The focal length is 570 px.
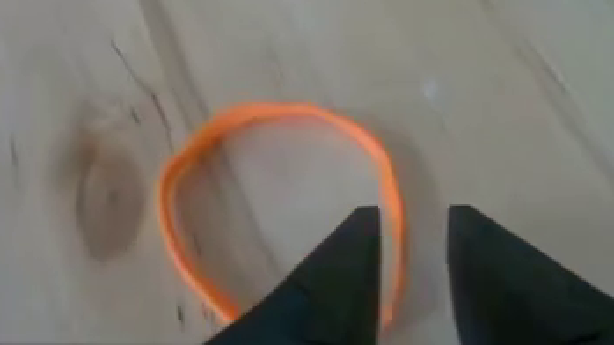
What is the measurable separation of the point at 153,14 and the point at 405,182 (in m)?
0.087

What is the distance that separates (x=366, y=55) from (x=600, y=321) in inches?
4.06

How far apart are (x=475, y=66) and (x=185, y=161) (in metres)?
0.078

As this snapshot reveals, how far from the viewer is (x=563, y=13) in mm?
148

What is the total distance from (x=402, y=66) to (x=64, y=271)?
0.096m

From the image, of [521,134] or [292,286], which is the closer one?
[292,286]

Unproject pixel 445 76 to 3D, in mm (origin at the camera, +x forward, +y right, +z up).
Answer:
(145, 37, 25)

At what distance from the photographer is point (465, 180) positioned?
0.134m

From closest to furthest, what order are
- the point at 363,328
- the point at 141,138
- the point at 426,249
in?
the point at 363,328, the point at 426,249, the point at 141,138

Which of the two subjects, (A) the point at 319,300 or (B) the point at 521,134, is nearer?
(A) the point at 319,300

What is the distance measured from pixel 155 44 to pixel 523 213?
0.352ft

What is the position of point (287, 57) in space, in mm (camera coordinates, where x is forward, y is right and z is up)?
(154, -5, 31)

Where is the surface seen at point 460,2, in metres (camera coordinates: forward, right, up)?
(0.154, 0.043, 0.048)

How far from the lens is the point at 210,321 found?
0.427 ft

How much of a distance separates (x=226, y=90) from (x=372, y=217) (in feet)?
0.222

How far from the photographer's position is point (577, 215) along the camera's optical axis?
0.127 m

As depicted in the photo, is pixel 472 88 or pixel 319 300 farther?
pixel 472 88

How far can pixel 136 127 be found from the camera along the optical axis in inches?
5.96

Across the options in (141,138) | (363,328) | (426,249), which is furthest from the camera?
(141,138)

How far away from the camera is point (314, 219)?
0.445 feet

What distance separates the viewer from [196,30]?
161 millimetres

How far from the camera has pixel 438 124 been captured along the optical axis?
0.141 m

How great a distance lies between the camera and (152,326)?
0.132 metres
